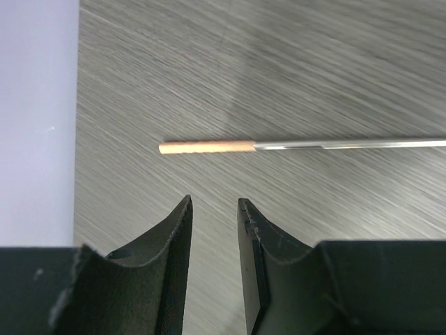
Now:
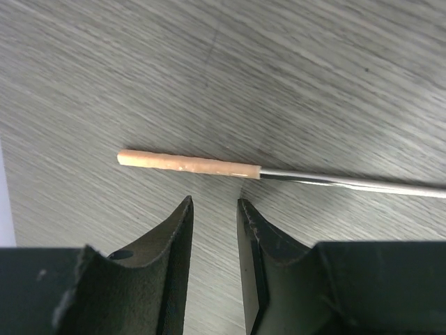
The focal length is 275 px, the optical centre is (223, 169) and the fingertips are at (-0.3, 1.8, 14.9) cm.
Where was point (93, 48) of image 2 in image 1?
[145, 45]
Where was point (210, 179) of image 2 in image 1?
[228, 158]
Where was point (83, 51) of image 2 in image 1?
[138, 47]
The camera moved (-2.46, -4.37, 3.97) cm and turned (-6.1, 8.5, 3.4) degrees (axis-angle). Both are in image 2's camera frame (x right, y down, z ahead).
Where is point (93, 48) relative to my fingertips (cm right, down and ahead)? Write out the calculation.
In image 1: (145, 45)
Lens distortion: small
Without the rotation = (145, 45) rotated by (6.1, -8.5, -3.4) degrees = (83, 6)
Disparity in y = 6 - 48 = -42 px
Pixels from centre = 6 - 169 = -163 px
Depth = (focal length * move down - pixels from centre * move ahead) / disparity = (275 * (-4.37) - (-163) * 3.97) / (-42) = (-1201.75 - (-647.11)) / (-42) = -554.64 / (-42) = 13.2 cm
Right of the camera ~ -6.4 cm
Down from the camera ~ -5.9 cm
Offset = (right, down, depth) - fingertips = (-6.4, -5.9, 13.2) - (-0.3, 1.8, 14.9) = (-6.1, -7.7, -1.7) cm
Between the fingers? no
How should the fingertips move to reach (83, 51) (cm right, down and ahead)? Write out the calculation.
In image 1: (138, 47)
Lens distortion: small
Without the rotation = (138, 47) rotated by (6.1, -8.5, -3.4) degrees = (75, 8)
Disparity in y = 8 - 51 = -43 px
Pixels from centre = 8 - 169 = -161 px
Depth = (focal length * move down - pixels from centre * move ahead) / disparity = (275 * (-4.37) - (-161) * 3.97) / (-43) = (-1201.75 - (-639.17)) / (-43) = -562.58 / (-43) = 13.1 cm
Right of the camera = (x - centre x) * depth / focal length = (83 - 223) * 13.1 / 275 = -6.7 cm
Down from the camera = (y - centre y) * depth / focal length = (51 - 169) * 13.1 / 275 = -5.6 cm
Offset = (right, down, depth) - fingertips = (-6.7, -5.6, 13.1) - (-0.3, 1.8, 14.9) = (-6.4, -7.4, -1.8) cm
Between the fingers? no
